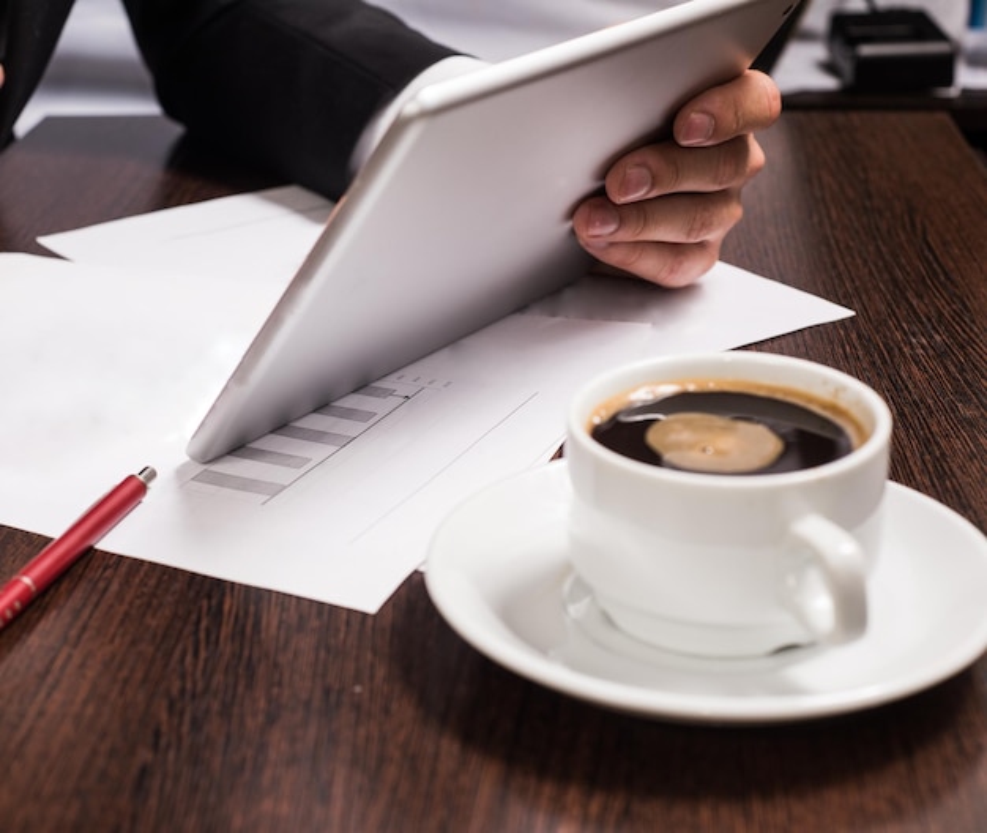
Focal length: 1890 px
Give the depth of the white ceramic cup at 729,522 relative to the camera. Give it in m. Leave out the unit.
0.511
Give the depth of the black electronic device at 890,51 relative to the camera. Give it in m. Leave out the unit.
1.313
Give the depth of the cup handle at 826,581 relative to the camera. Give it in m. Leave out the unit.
0.501
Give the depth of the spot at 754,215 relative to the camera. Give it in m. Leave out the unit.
0.927
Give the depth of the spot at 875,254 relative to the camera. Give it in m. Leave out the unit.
0.857
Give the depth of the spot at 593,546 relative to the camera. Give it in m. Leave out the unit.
0.538
